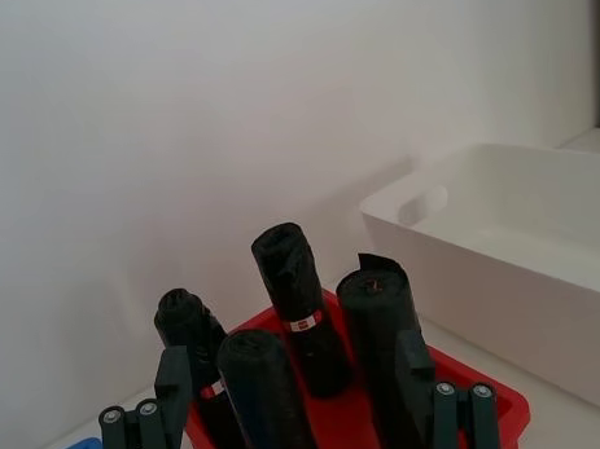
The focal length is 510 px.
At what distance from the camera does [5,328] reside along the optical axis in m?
0.46

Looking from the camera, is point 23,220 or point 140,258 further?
point 140,258

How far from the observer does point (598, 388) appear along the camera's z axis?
1.247 feet

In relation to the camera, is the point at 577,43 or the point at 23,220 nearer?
the point at 23,220

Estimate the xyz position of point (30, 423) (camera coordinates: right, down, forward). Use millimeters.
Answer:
(-261, 193, 491)

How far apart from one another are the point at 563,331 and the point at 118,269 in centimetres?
38.8

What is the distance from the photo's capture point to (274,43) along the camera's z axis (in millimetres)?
531

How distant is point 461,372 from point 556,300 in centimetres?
8.1

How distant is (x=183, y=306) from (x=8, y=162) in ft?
0.71

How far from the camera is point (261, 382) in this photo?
0.924ft

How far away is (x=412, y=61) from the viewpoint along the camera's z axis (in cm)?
63.2

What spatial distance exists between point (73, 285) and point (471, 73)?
1.835ft

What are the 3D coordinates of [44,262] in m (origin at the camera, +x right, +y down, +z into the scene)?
(-0.237, 0.035, 0.463)

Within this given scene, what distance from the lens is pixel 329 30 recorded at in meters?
0.56

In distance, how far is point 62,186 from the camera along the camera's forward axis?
1.495 ft

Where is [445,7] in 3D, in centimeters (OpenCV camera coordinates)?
(18.4, -27.6, 63.9)

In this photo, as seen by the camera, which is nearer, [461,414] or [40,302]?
[461,414]

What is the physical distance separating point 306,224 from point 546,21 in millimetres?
480

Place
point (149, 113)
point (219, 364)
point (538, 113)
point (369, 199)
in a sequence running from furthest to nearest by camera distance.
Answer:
point (538, 113)
point (369, 199)
point (149, 113)
point (219, 364)

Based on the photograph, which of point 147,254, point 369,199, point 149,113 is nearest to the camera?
point 149,113

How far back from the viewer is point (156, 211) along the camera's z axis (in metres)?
0.51

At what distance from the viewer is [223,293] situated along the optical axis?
57.1cm

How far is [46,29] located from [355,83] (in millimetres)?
336
